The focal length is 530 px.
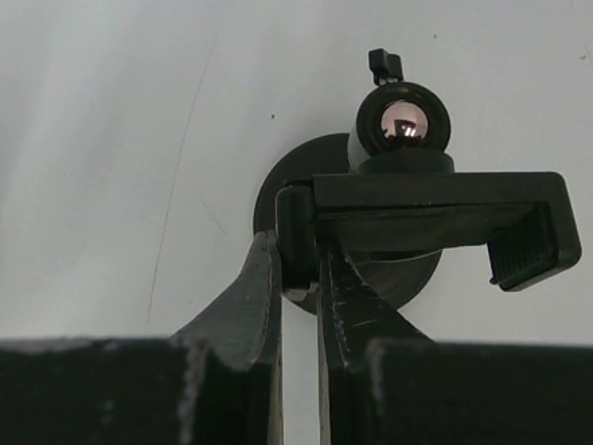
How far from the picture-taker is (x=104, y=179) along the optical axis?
329 millimetres

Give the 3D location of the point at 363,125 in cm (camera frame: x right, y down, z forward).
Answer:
(1.9, -2.7, 14.6)

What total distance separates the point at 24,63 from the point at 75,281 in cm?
15.3

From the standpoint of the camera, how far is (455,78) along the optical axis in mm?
345

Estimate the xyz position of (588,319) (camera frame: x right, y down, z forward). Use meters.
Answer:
(0.173, 0.057, 0.309)

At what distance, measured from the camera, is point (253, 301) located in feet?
0.318

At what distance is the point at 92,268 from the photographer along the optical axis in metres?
0.317

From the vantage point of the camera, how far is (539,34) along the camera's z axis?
352 mm

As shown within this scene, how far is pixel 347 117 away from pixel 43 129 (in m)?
0.196

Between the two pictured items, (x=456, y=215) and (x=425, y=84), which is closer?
(x=456, y=215)

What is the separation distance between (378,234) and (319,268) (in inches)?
0.92

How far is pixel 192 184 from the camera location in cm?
32.8

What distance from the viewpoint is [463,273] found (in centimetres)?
31.6

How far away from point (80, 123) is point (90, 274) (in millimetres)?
99

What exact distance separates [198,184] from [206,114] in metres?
0.048

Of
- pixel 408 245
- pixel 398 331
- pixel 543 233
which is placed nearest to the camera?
pixel 398 331

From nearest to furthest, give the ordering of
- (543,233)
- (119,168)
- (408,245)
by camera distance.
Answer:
(543,233) < (408,245) < (119,168)

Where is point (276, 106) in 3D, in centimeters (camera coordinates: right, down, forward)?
(-1.3, -7.6, 34.0)

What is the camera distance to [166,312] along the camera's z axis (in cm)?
31.1

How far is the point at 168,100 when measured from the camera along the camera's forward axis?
341 mm

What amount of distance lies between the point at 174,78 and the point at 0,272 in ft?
0.522

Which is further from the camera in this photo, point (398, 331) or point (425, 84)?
point (425, 84)

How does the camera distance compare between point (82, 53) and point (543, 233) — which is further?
point (82, 53)
